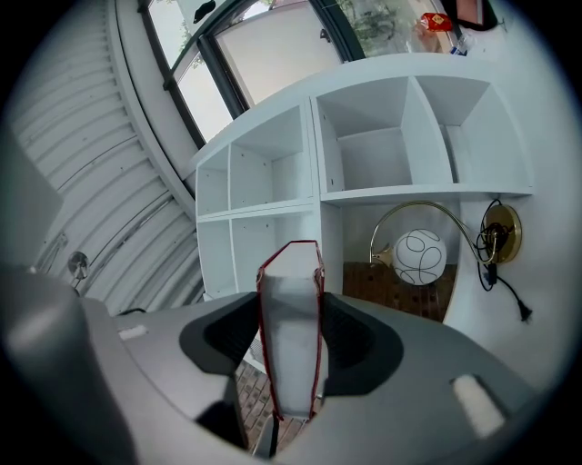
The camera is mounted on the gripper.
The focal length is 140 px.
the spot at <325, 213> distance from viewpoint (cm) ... 31.9
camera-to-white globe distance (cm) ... 22.1
